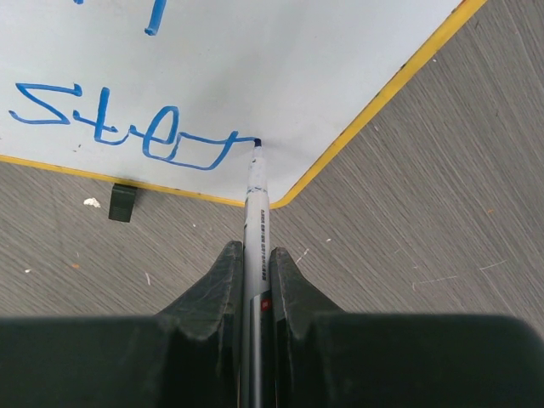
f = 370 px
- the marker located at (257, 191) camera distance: 15 centimeters
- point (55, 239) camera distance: 24 centimeters
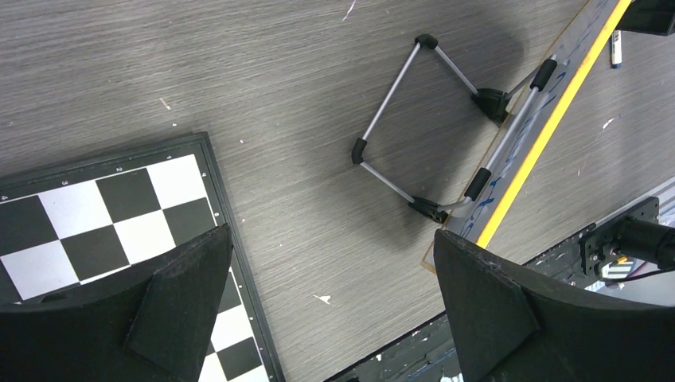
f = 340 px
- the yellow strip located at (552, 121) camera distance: 20 centimeters
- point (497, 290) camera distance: 9 centimeters
